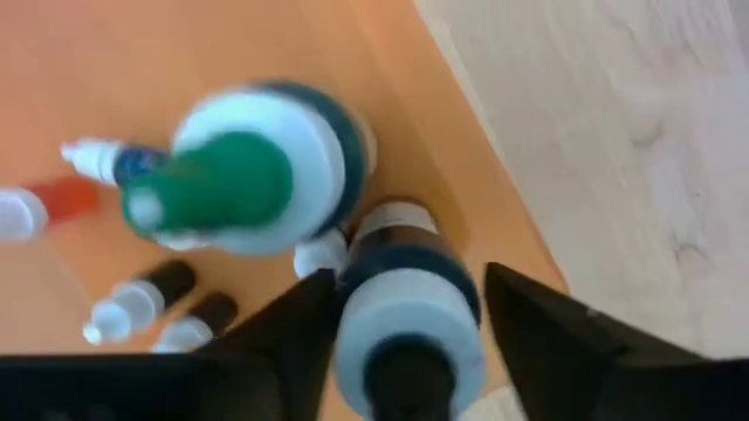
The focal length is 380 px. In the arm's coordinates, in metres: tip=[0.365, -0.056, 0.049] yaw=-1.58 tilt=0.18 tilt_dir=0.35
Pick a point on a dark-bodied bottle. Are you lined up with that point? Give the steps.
Dark-bodied bottle: pixel (405, 310)
Where the gripper would land: (412, 276)
Gap right in the image: about -0.003 m
Gap up in the image: about 0.009 m, ignoring height (the point only appears below the landing spot because of the viewpoint)
Image right, in the arm's axes = (cos(yaw), sin(yaw)) = (cos(-1.58), sin(-1.58)) = (-0.009, -1.000)
Image up, in the arm's axes = (-sin(yaw), cos(yaw)) = (1.000, -0.009)
Move = gap right * image right + gap up * image up = -0.003 * (-0.009, -1.000) + 0.009 * (1.000, -0.009) = (0.009, 0.003) m
Goal = tip + move = (0.365, -0.056) + (0.009, 0.003) = (0.374, -0.053) m
Length of the move = sqrt(0.009^2 + 0.003^2) = 0.009 m
Lined up (within 0.02 m)? 0.009 < 0.02, so yes
